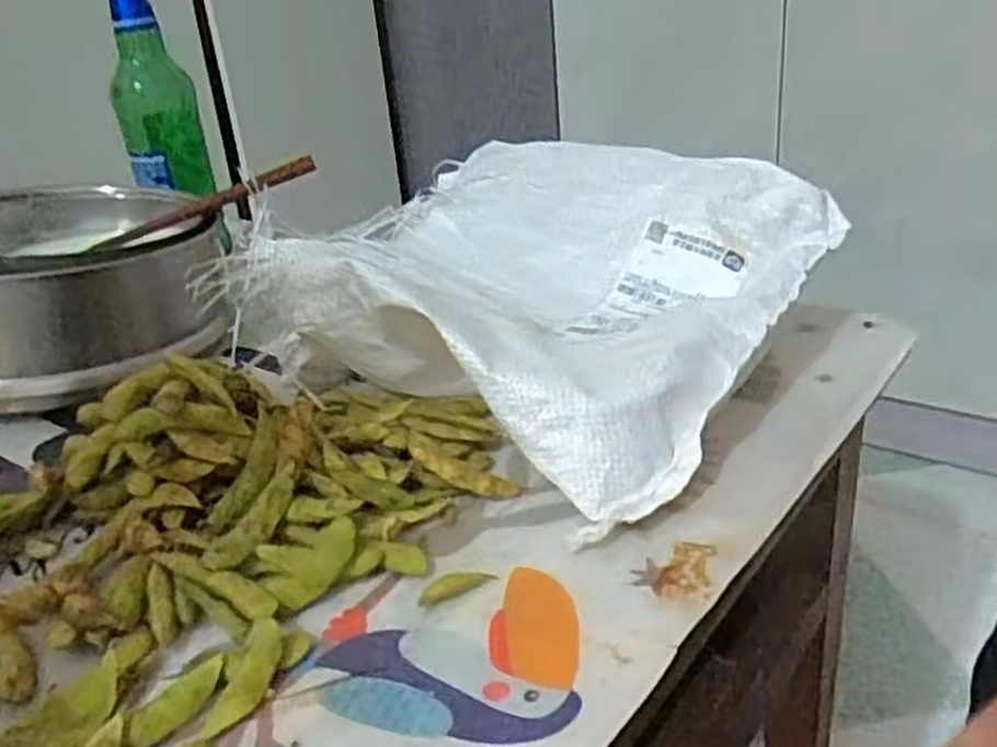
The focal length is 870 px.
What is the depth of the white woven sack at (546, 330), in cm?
52.6
